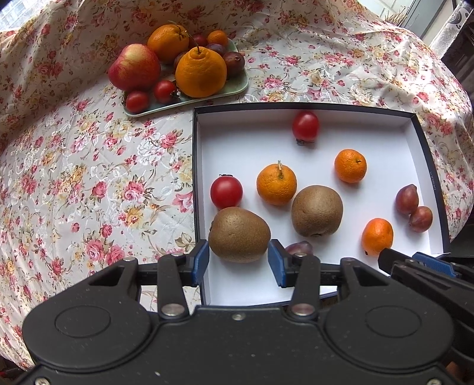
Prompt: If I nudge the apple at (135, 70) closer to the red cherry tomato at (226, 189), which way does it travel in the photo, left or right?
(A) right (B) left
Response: (A) right

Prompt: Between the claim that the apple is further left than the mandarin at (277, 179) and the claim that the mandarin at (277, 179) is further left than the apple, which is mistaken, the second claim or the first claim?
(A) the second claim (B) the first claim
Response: (A) the second claim

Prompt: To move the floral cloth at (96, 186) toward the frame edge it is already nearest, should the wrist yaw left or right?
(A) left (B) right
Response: (B) right

